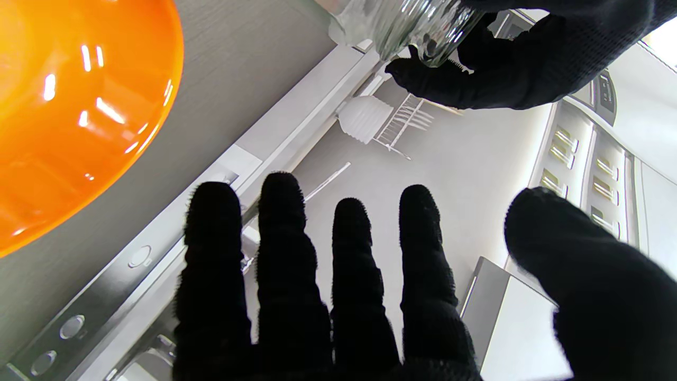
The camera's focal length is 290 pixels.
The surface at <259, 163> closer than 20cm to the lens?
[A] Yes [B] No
[B] No
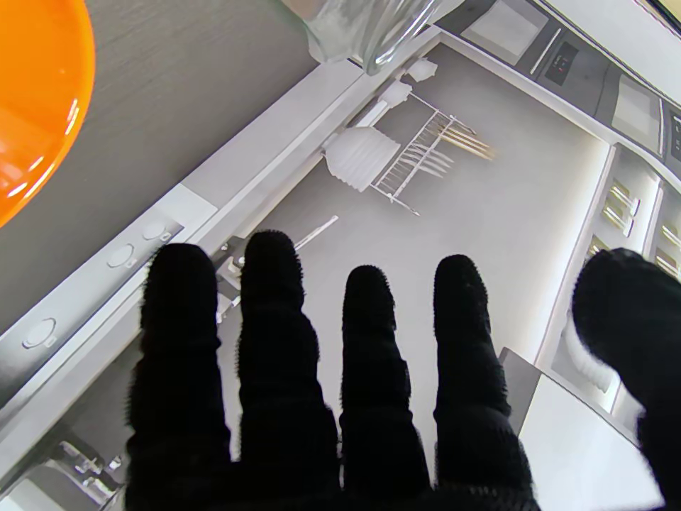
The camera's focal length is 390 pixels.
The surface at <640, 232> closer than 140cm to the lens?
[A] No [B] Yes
[B] Yes
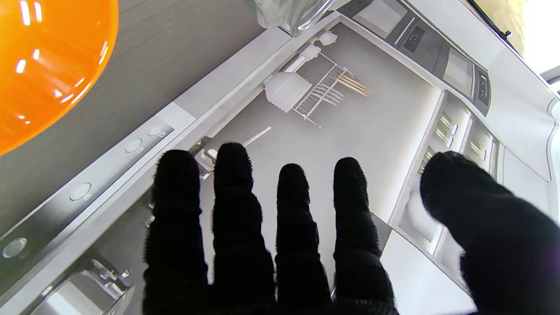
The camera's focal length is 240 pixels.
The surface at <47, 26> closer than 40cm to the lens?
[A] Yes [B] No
[A] Yes
